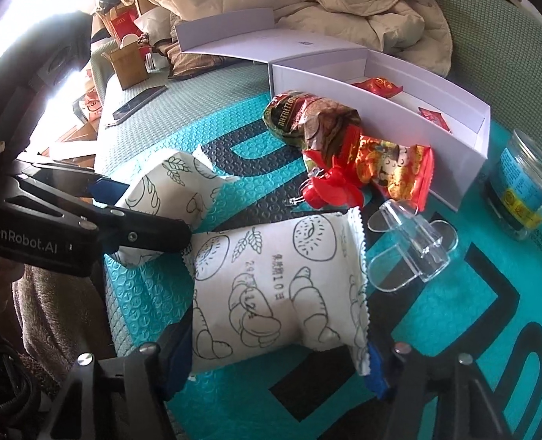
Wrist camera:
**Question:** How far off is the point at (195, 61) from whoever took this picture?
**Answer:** 40.9 cm

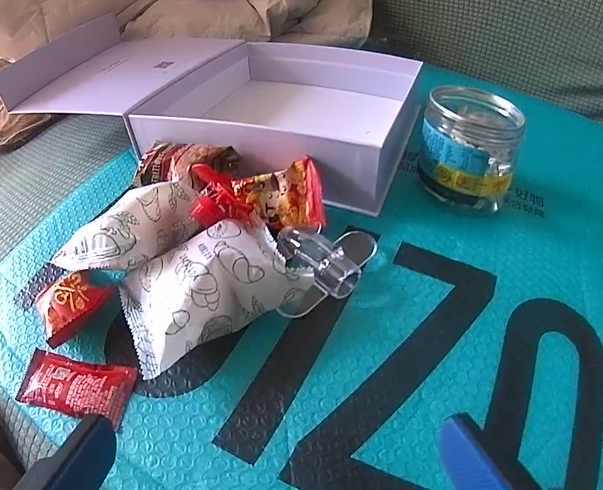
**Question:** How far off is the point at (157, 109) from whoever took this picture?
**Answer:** 33.6 cm

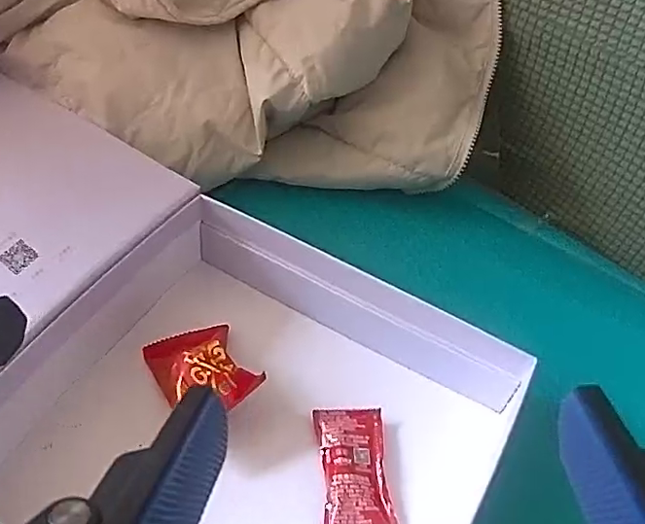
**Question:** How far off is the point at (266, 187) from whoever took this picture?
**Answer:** 44.7 cm

